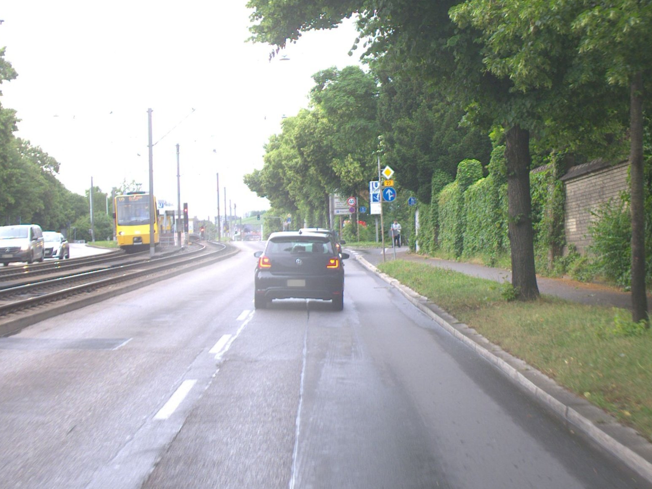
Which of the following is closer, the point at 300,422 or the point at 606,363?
the point at 300,422

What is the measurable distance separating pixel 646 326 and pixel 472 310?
23.0ft

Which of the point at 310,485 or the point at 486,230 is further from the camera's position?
the point at 486,230

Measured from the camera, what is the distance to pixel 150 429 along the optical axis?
34.3 ft

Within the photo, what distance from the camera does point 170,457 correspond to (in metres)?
9.22

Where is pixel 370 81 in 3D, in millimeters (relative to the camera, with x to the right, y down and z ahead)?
(2270, -8170, 72728)

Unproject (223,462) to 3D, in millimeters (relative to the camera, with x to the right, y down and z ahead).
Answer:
(-654, 1378, 9150)

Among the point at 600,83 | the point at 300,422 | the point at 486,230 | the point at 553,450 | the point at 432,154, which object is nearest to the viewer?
the point at 553,450

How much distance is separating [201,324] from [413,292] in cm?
1030

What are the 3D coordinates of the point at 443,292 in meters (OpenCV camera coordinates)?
(2.24, 0.92, 27.57)

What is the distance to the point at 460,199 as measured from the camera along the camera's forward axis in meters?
56.5

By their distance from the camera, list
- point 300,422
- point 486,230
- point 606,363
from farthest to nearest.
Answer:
point 486,230 → point 606,363 → point 300,422

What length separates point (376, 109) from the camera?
74.7 m

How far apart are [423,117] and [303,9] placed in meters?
39.5

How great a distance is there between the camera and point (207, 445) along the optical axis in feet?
32.4

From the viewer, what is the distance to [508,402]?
40.0 ft

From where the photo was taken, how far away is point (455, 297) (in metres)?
25.4

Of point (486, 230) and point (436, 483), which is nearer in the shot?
point (436, 483)

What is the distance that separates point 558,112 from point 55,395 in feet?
51.7

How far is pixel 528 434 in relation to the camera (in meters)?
10.3

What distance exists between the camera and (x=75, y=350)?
16574mm

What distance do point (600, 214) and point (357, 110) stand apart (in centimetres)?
4692

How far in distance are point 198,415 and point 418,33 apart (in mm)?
11593
